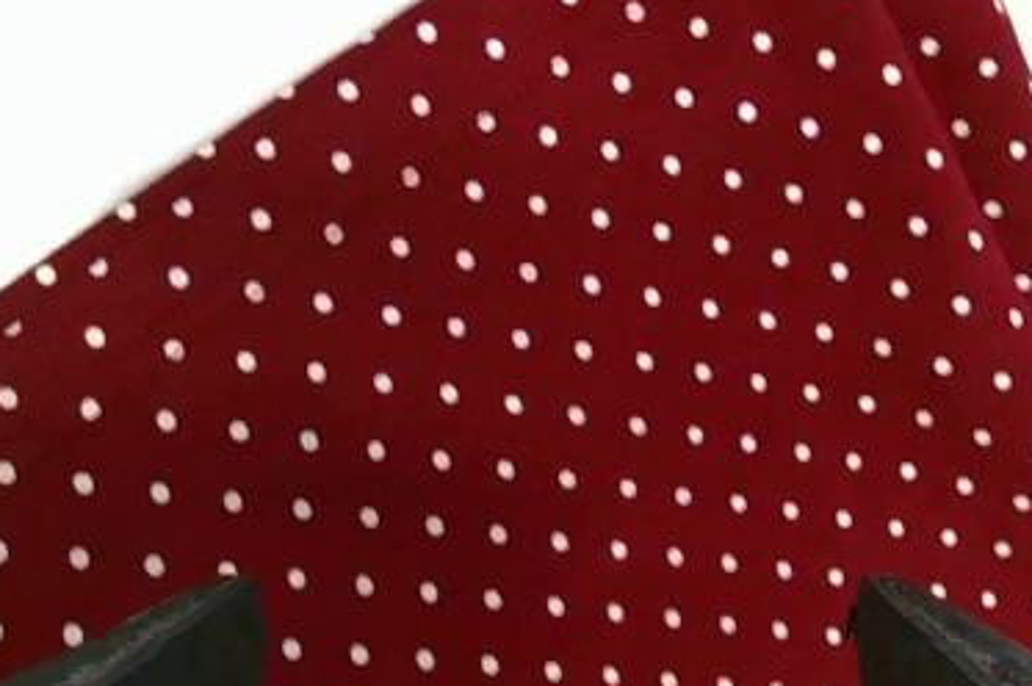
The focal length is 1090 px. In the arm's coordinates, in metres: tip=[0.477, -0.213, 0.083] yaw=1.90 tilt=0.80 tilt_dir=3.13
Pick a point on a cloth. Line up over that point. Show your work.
Cloth: pixel (565, 490)
Going straight down, the gripper lands at: (481, 534)
Error right in the picture ~ 0.015 m
Error up in the picture ~ 0.007 m
Picture right, in the arm's axes = (cos(yaw), sin(yaw)) = (cos(1.90), sin(1.90)) = (-0.323, 0.946)
Picture up, in the arm's axes = (-sin(yaw), cos(yaw)) = (-0.946, -0.323)
Move = error right * picture right + error up * picture up = 0.015 * (-0.323, 0.946) + 0.007 * (-0.946, -0.323) = (-0.011, 0.012) m
New position = tip + move = (0.477, -0.213) + (-0.011, 0.012) = (0.466, -0.201) m
Distance to move = sqrt((-0.011)**2 + 0.012**2) = 0.016 m
Lined up before moving (within 0.02 m)? 0.016 < 0.02, so yes
